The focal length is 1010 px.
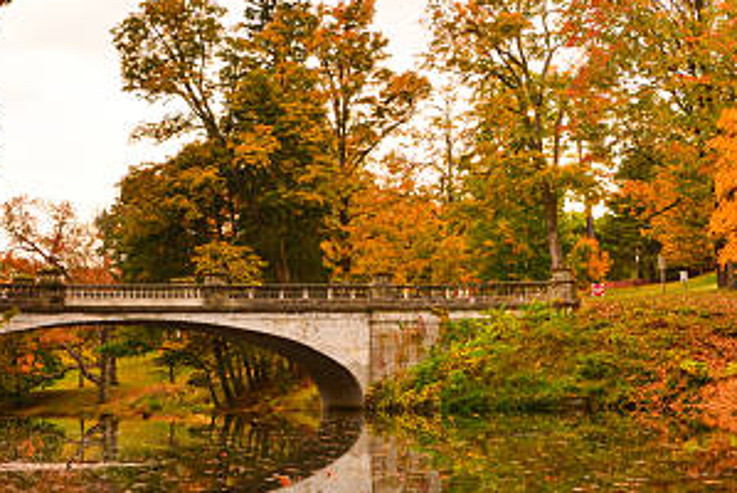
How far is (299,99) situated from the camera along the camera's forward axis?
3957 centimetres

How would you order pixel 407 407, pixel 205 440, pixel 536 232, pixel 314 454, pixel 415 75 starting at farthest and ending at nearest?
pixel 536 232, pixel 415 75, pixel 407 407, pixel 205 440, pixel 314 454

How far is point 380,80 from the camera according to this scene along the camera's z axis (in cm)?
4019

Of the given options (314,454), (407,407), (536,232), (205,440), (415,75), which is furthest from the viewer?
(536,232)

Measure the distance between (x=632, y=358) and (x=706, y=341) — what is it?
2.26 m

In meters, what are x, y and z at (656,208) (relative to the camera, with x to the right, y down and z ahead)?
(9.99, -1.32, 34.63)

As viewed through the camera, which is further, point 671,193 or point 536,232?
point 536,232

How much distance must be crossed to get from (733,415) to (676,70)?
48.5 feet

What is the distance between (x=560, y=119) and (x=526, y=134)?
1461 mm

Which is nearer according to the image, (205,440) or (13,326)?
(205,440)

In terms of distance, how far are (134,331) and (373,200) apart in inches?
555

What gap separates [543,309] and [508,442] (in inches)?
540

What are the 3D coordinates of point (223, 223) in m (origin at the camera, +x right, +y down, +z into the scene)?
(-5.96, -0.92, 42.65)

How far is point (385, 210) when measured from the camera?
37877 millimetres

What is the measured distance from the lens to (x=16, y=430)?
113 feet

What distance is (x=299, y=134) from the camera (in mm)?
38759

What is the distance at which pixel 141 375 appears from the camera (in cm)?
6694

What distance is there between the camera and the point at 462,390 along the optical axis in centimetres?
3105

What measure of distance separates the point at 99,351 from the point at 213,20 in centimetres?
2075

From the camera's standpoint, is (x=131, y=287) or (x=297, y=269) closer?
(x=131, y=287)

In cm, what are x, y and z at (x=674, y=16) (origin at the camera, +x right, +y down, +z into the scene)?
(1031, -773, 3412)

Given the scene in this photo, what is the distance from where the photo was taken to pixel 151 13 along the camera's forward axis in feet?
127

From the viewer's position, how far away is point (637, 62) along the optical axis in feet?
112
